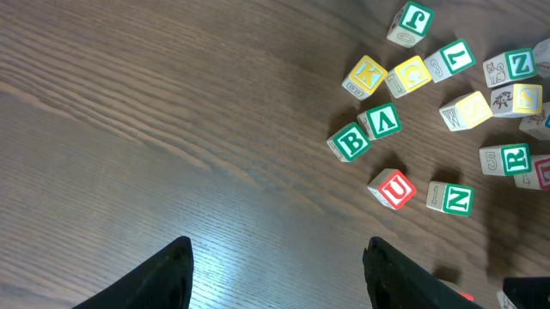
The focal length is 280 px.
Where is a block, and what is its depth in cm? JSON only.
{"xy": [365, 77], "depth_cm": 28.0}
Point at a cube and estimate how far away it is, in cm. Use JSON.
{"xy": [409, 27], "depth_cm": 28.2}
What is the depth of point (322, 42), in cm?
31.1
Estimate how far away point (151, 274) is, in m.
0.068
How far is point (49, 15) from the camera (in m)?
0.305
